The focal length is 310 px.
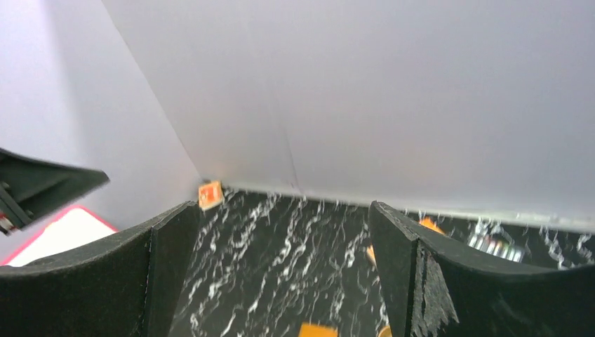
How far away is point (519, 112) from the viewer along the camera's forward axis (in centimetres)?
59.0

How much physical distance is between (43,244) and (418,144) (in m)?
0.875

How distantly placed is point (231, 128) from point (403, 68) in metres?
0.510

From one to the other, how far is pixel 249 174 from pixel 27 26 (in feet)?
2.092

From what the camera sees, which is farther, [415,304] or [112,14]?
[112,14]

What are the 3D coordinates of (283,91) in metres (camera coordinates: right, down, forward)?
(-0.035, -0.199, 0.757)

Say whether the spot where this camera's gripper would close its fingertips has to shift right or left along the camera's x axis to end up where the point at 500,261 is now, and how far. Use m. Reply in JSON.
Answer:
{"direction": "right", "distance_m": 0.056}

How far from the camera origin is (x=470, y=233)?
0.722m

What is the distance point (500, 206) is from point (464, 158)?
173 millimetres

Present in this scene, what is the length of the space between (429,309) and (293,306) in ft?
2.148

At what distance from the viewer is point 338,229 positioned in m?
0.819

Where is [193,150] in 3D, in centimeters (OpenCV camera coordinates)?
(-36.0, -7.2, 104.4)

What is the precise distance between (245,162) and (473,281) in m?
0.947

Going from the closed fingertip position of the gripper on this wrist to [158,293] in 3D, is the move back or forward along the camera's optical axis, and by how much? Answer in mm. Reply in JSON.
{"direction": "back", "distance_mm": 45}

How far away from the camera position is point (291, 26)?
25.25 inches

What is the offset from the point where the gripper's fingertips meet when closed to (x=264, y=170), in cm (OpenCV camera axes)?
(-10.0, -2.2, 82.4)

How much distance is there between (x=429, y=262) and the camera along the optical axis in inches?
3.26

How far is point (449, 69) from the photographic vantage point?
58.6 centimetres

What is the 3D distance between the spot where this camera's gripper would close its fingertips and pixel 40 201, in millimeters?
267

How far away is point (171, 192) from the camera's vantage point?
1.011m

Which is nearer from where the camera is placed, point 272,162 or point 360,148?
point 360,148

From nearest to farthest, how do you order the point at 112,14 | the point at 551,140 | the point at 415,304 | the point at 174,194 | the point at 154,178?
1. the point at 415,304
2. the point at 551,140
3. the point at 112,14
4. the point at 154,178
5. the point at 174,194

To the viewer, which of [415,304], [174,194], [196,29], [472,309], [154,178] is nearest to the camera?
[472,309]

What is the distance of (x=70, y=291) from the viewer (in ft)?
0.209

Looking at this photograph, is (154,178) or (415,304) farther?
(154,178)

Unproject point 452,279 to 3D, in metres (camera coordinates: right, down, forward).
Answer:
(0.036, 0.025, 0.070)

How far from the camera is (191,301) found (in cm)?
74.6
